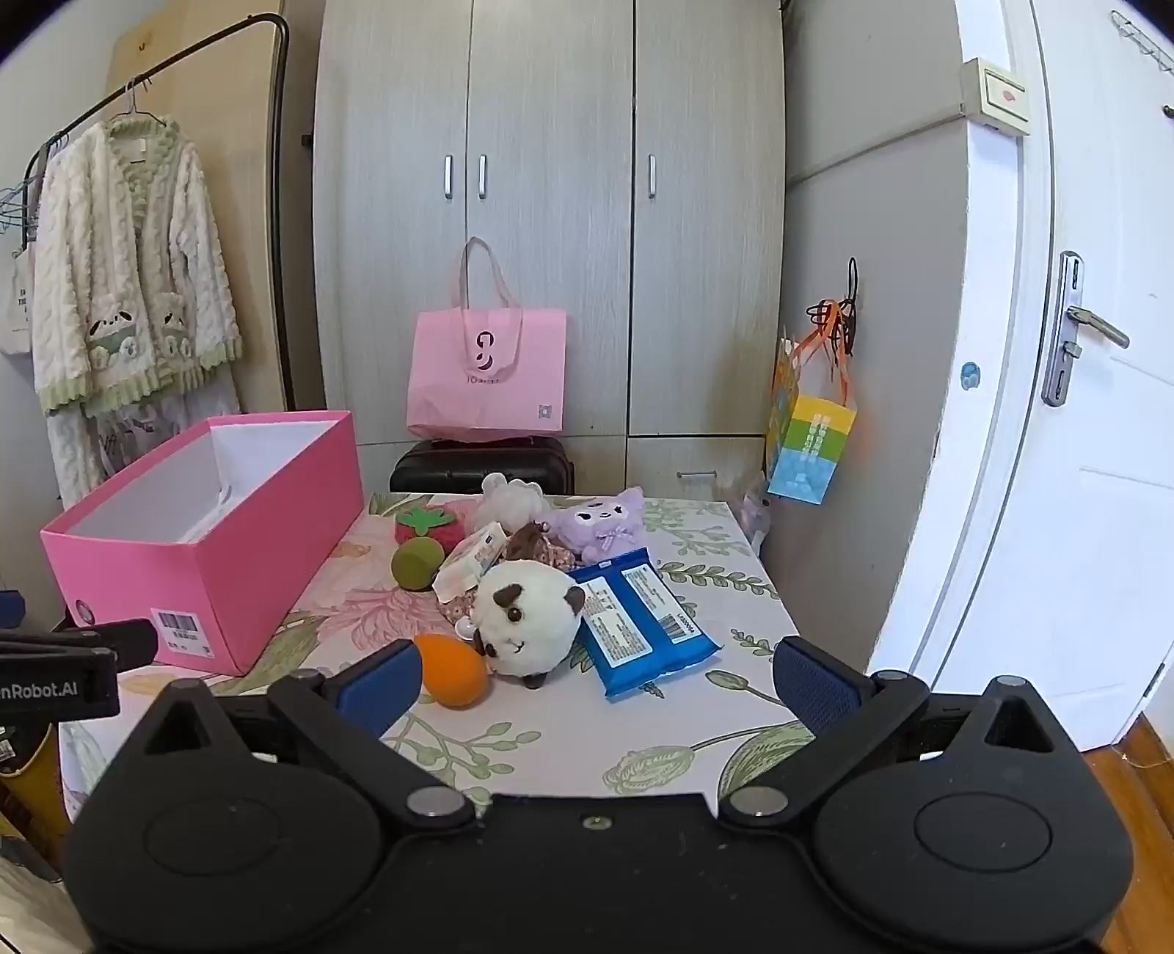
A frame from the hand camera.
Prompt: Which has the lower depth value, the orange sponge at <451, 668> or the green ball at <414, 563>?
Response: The orange sponge.

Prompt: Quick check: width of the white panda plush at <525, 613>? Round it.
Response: 7 cm.

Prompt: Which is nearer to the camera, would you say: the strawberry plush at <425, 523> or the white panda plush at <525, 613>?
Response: The white panda plush.

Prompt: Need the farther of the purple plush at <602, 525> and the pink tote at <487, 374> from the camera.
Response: The pink tote.

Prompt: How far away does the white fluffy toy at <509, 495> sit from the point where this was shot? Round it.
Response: 51 cm.

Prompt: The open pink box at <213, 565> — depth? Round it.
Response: 29 cm.

